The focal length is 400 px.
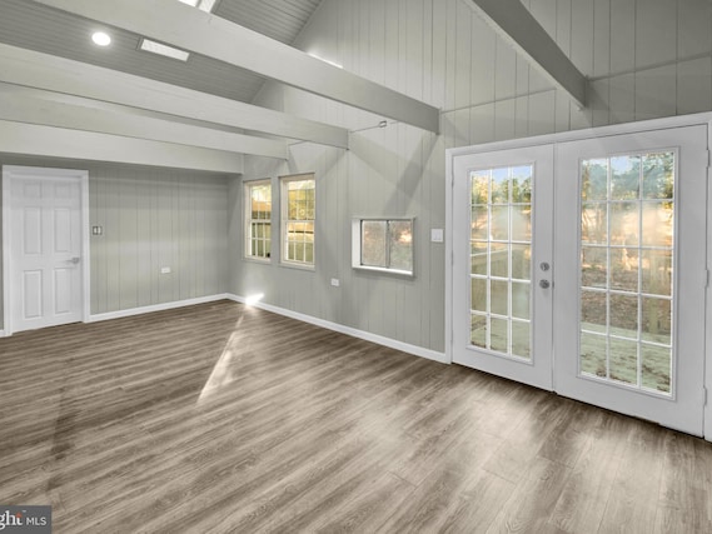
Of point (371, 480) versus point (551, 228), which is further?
point (551, 228)

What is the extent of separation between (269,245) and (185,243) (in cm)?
153

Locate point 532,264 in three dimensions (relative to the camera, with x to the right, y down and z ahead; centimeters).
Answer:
(151, -2, 338)

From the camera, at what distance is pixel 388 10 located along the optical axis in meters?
4.39

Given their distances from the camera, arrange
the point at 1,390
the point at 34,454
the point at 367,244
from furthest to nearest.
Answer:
1. the point at 367,244
2. the point at 1,390
3. the point at 34,454

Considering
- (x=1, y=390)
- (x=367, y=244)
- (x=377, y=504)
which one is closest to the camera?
(x=377, y=504)

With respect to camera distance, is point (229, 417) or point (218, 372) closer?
point (229, 417)

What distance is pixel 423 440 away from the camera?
263 centimetres

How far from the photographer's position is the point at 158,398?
10.9 ft

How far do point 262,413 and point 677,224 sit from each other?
10.6ft

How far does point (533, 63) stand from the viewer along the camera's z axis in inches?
95.3

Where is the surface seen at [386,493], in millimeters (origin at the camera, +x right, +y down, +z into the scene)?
(162, 1208, 2125)

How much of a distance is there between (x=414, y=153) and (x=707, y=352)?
296 cm

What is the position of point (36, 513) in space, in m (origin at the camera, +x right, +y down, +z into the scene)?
(-1.57, 1.21, 2.00)

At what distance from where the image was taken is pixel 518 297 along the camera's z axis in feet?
11.5

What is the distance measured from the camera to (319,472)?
7.58 ft

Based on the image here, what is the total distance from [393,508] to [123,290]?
5688 mm

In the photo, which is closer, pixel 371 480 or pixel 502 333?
pixel 371 480

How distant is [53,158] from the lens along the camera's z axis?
4.88 meters

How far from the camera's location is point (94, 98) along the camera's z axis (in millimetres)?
3196

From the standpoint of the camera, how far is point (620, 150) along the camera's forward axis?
2.88 metres

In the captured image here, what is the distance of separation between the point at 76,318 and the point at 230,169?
3.13 meters

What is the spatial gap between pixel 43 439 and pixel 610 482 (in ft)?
11.5
